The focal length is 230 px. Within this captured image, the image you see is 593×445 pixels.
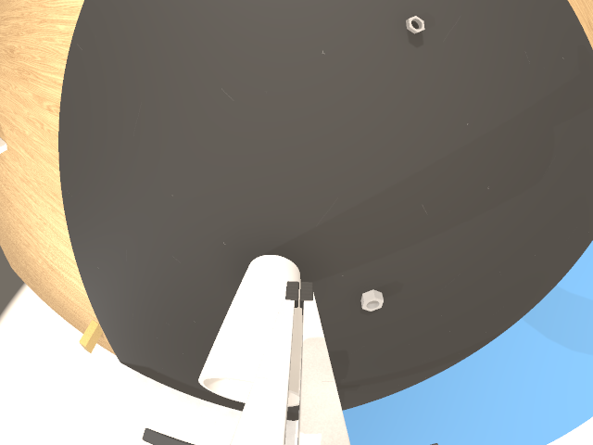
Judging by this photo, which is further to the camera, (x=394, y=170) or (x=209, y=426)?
(x=209, y=426)

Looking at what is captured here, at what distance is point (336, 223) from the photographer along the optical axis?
6.53 inches

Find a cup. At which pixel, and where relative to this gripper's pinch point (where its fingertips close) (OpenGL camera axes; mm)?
(254, 331), offset (-26, -24, 16)

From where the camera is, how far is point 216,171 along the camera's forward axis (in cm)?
14.9

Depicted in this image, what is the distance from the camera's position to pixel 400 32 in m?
0.092

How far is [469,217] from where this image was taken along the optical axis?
0.503 ft

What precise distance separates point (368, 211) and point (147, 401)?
0.892 m

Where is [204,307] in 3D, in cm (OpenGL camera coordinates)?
(-10.6, -9.8, -24.0)

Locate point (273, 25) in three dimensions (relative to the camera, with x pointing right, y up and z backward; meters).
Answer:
(-0.013, 0.111, -0.096)

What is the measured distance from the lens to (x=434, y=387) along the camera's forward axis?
39.4cm

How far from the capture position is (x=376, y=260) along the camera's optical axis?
0.599 ft

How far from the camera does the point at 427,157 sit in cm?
13.2

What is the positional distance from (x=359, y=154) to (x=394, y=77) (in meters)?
0.054

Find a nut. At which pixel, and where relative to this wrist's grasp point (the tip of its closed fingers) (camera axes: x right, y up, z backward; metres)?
(372,297), offset (0.067, -0.030, -0.061)

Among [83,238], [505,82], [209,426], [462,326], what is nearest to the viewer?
[505,82]

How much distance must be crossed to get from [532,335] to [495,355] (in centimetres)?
9.4

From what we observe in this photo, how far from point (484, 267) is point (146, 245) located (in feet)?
1.128

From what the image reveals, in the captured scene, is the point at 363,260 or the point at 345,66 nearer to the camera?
the point at 345,66

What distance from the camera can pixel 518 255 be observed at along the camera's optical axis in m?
0.172
